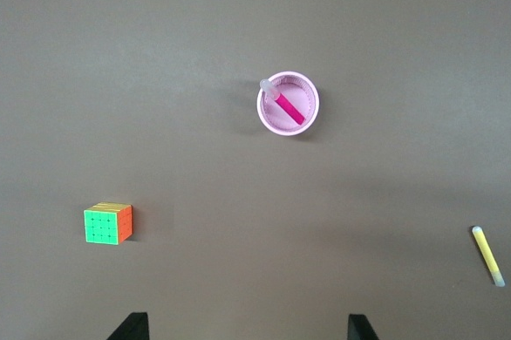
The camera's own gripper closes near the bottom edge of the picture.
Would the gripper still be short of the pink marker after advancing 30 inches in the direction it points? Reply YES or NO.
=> NO
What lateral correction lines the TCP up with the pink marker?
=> right: 0.3 inches
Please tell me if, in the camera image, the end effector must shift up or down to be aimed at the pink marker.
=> up
